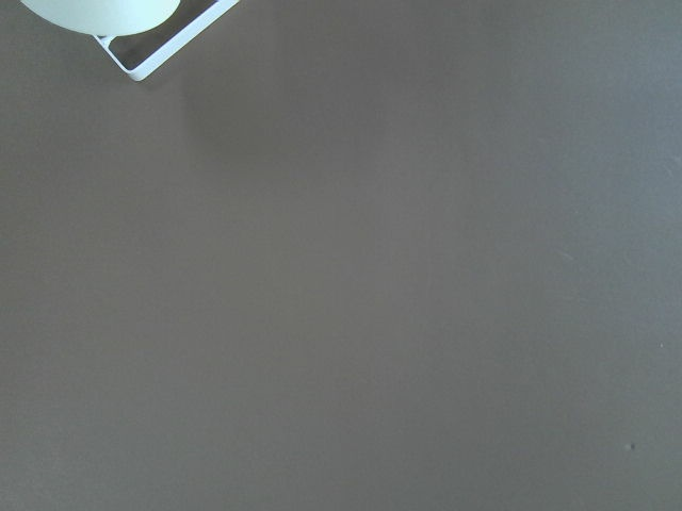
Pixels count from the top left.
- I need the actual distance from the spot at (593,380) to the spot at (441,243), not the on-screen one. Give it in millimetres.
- Approx. 138 millimetres.
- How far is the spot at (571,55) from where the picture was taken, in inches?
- Approx. 13.0 inches.
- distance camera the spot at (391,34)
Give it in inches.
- Approx. 12.7 inches.
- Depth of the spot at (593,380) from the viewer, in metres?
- Approx. 0.331 metres.
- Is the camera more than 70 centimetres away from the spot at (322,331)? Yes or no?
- No.
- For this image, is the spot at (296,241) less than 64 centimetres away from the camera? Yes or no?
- Yes.
